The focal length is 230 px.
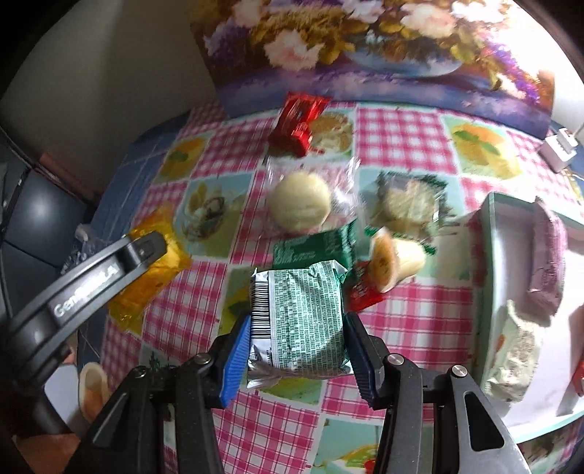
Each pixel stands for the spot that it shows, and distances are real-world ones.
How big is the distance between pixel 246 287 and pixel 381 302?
0.130m

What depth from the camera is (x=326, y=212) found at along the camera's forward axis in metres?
0.193

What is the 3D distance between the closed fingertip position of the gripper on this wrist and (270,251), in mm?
109

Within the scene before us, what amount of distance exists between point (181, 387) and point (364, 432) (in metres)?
0.167

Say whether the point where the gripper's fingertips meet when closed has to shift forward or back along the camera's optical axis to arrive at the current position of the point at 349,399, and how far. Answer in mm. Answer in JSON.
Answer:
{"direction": "forward", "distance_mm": 28}

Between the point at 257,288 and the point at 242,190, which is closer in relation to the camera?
the point at 257,288

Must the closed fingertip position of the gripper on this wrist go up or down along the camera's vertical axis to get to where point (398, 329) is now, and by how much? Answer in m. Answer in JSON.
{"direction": "down", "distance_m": 0.025}

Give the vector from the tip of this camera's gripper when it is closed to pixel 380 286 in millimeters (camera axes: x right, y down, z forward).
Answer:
(66, -13, 39)

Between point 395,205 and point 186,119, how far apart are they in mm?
512

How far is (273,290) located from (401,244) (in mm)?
106

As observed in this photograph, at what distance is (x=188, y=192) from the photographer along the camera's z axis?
11.97 inches

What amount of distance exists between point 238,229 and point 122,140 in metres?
0.761

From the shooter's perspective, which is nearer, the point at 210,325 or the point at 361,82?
the point at 210,325

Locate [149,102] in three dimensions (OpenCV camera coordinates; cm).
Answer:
(-41.5, -43.6, 41.8)

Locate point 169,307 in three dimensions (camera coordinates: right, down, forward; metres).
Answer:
(-0.158, 0.063, 0.243)

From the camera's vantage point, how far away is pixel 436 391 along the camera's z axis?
0.191 feet

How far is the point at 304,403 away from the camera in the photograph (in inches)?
6.55

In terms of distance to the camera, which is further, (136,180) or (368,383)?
(136,180)

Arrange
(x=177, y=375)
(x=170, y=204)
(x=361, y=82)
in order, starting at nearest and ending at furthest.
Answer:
1. (x=177, y=375)
2. (x=361, y=82)
3. (x=170, y=204)

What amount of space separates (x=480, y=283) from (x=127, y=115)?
903 millimetres

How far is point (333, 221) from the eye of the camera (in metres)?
0.196

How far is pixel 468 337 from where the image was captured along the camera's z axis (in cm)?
14.3

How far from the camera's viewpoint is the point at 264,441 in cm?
16.0

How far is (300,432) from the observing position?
0.512ft

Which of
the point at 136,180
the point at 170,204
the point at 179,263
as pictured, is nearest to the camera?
the point at 179,263

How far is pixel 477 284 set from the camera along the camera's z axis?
0.154 metres

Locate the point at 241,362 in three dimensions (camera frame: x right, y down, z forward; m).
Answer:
(-0.023, 0.046, 0.087)
